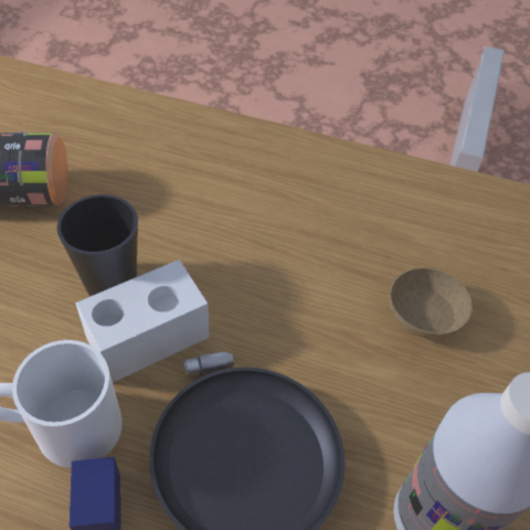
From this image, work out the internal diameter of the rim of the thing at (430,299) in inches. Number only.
2.8

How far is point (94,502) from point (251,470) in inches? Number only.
4.8

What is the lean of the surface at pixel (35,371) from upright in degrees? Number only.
0

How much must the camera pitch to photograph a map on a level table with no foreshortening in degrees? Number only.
38

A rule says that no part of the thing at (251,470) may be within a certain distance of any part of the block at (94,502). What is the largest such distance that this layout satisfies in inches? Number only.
1.0

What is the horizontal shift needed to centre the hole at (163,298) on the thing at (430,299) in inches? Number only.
9.3

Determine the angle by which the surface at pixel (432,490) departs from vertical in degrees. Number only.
0

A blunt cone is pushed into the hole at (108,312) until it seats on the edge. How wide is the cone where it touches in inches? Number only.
1.1

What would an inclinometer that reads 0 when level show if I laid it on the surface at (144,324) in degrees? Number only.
1

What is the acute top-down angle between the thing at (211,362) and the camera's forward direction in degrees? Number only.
72

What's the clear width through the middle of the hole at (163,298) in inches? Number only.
1.1

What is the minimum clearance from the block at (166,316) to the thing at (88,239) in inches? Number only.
0.6

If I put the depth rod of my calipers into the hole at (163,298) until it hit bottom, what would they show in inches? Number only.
0.6

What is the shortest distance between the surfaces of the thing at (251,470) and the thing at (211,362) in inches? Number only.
0.3

